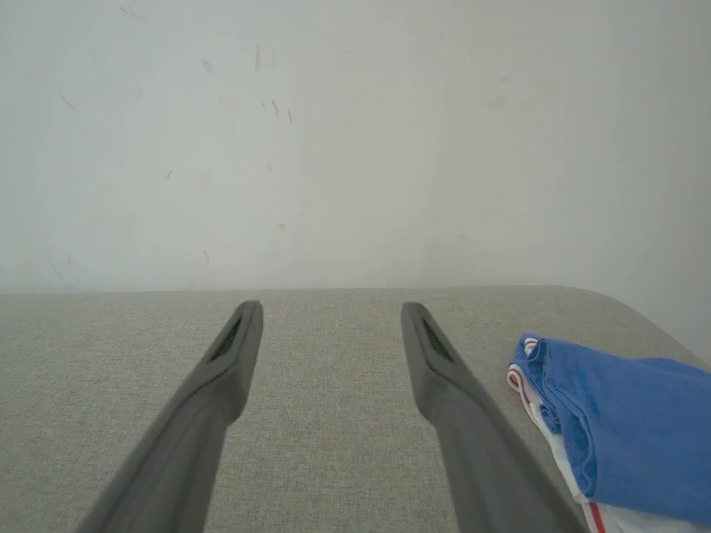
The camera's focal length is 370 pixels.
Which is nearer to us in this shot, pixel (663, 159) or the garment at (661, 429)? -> In this photo, of pixel (663, 159) and the garment at (661, 429), the one closer to the camera is the garment at (661, 429).
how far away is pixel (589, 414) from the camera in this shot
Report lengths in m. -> Pixel (589, 414) appears at a camera distance of 0.235 meters.
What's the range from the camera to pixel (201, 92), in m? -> Pixel (201, 92) sits 0.458 meters from the camera.
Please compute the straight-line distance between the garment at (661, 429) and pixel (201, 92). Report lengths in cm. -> Taking depth into account, the garment at (661, 429) and pixel (201, 92) are 55.5 centimeters apart.
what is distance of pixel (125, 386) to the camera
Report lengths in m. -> Pixel (125, 386) appears at a camera distance of 0.275 meters.
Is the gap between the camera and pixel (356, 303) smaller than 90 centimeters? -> Yes.
